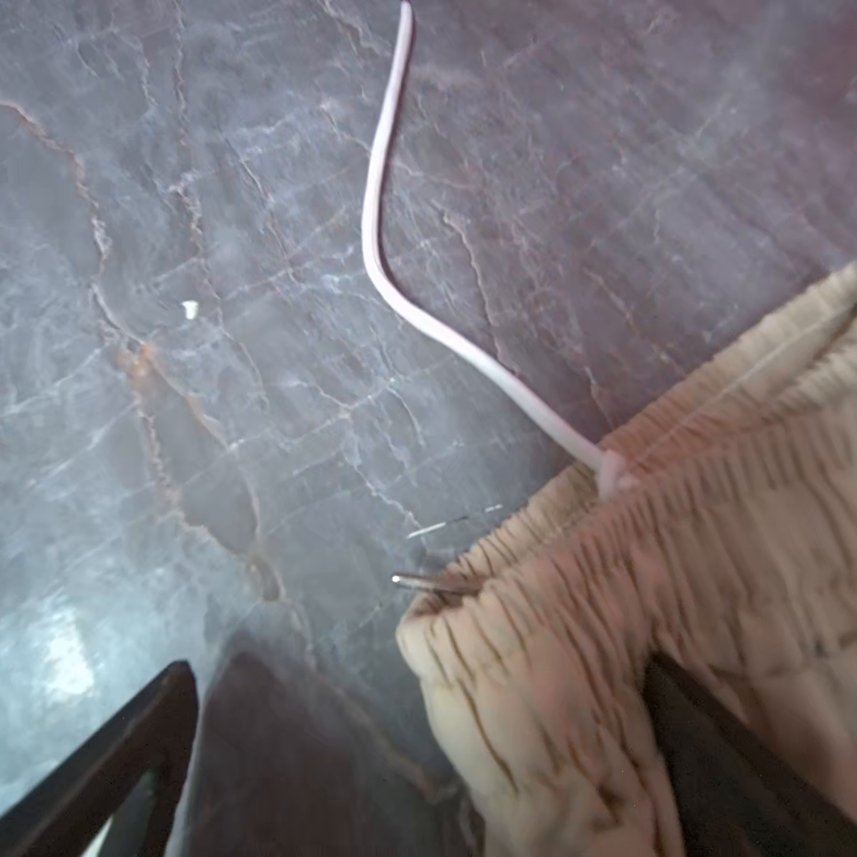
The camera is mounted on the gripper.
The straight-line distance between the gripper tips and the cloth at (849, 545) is 90 millimetres.
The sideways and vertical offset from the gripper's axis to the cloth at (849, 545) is 86 millimetres right and 25 millimetres up.
